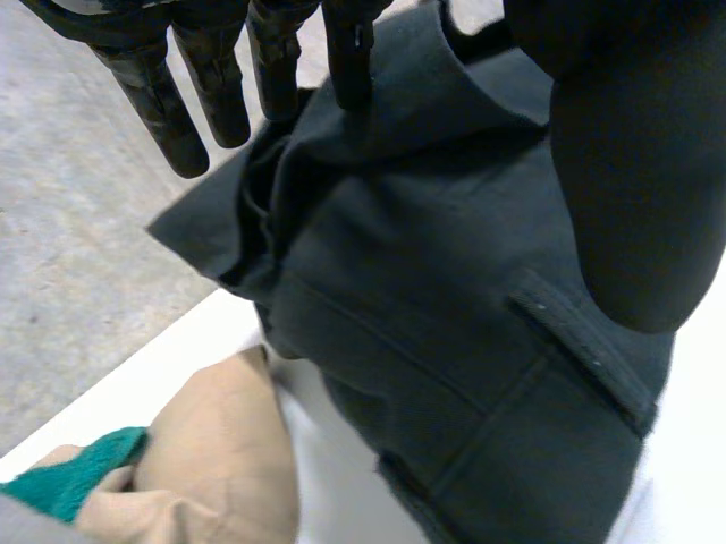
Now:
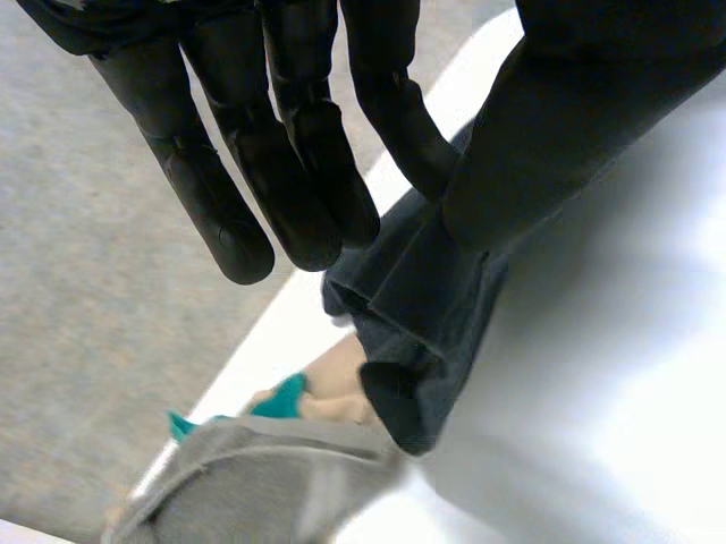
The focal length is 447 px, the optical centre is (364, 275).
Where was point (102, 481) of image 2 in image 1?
out of view
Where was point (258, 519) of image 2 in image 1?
out of view
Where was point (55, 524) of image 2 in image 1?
out of view
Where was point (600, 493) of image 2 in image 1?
out of view
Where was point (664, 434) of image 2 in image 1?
out of view
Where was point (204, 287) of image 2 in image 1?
[66, 281]
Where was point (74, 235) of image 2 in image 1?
out of view
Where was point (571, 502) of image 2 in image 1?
out of view
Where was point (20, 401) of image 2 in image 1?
out of view
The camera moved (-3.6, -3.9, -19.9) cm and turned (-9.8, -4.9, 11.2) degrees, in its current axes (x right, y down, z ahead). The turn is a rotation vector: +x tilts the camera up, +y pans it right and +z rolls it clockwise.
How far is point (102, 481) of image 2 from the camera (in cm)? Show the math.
Same point in image 1: out of view, so can't triangulate
Depth by eye: about 69.4 cm
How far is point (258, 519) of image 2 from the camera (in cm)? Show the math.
Same point in image 1: out of view, so can't triangulate
Depth by eye: about 35.5 cm
